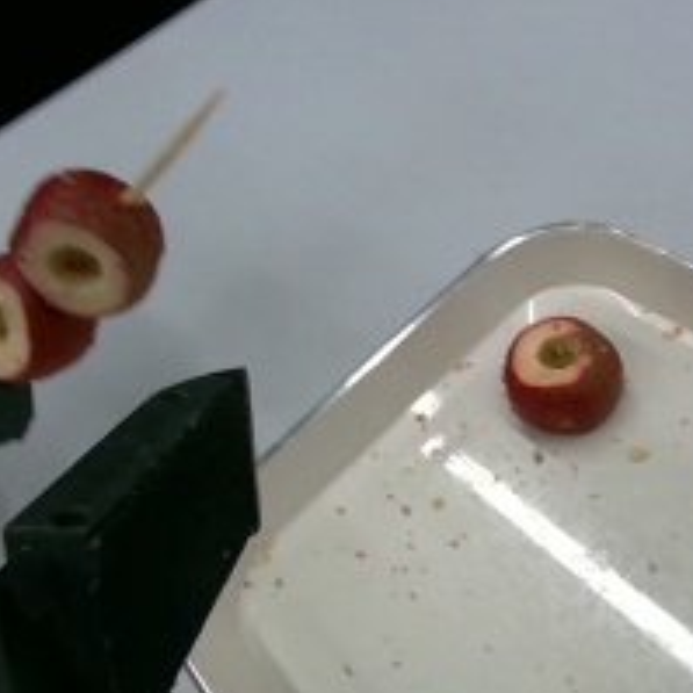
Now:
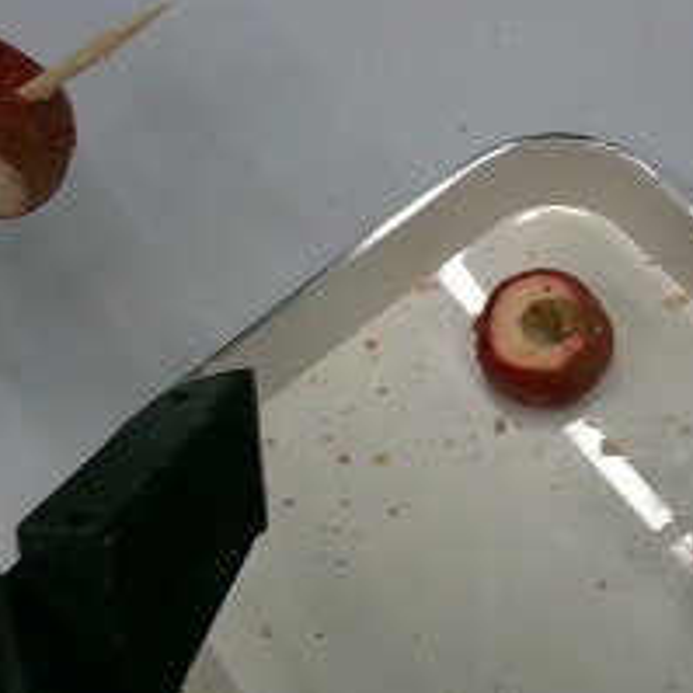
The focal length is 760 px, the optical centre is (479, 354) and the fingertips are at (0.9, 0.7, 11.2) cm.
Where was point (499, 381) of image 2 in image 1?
[531, 416]
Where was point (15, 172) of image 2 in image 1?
[119, 258]
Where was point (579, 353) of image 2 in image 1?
[590, 368]
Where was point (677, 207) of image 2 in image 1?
[652, 253]
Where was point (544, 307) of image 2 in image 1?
[556, 344]
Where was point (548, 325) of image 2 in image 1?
[561, 356]
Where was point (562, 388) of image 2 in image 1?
[583, 407]
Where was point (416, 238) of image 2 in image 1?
[445, 328]
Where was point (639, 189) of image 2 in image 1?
[622, 253]
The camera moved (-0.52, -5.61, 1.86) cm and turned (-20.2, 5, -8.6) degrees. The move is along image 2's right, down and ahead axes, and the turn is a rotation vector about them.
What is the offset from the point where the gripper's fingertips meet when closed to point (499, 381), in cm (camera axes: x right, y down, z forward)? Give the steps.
Same point in image 1: (531, 416)
Lens distortion: small
Corrected for the turn = (531, 416) rotated by (20.2, -5, 8.6) degrees = (475, 146)
Disparity in y = 146 − 381 = -235 px
Pixels from centre = 146 − 354 = -208 px
Depth = (focal length × move down − pixels from centre × move ahead) ÷ disparity = (760 × (-5.61) − (-208) × 1.86) ÷ (-235) = (-4263.6 − (-386.88)) ÷ (-235) = -3876.72 ÷ (-235) = 16.5 cm
Right of the camera = (x − centre x) × depth ÷ focal length = (499 − 479) × 16.5 ÷ 760 = 0.4 cm
Down from the camera = (y − centre y) × depth ÷ focal length = (381 − 354) × 16.5 ÷ 760 = 0.6 cm
Offset = (right, down, depth) − fingertips = (0.4, 0.6, 16.5) − (0.9, 0.7, 11.2) = (-0.5, -0.1, 5.3) cm
Between the fingers? no
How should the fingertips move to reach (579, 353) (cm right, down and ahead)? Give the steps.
Same point in image 1: (590, 368)
Lens distortion: small
Corrected for the turn = (590, 368) rotated by (20.2, -5, 8.6) degrees = (544, 105)
Disparity in y = 105 − 353 = -248 px
Pixels from centre = 105 − 354 = -249 px
Depth = (focal length × move down − pixels from centre × move ahead) ÷ disparity = (760 × (-5.61) − (-249) × 1.86) ÷ (-248) = (-4263.6 − (-463.14)) ÷ (-248) = -3800.46 ÷ (-248) = 15.3 cm
Right of the camera = (x − centre x) × depth ÷ focal length = (579 − 479) × 15.3 ÷ 760 = 2.0 cm
Down from the camera = (y − centre y) × depth ÷ focal length = (353 − 354) × 15.3 ÷ 760 = 0.0 cm
Offset = (right, down, depth) − fingertips = (2.0, 0.0, 15.3) − (0.9, 0.7, 11.2) = (1.1, -0.7, 4.1) cm
Between the fingers? no
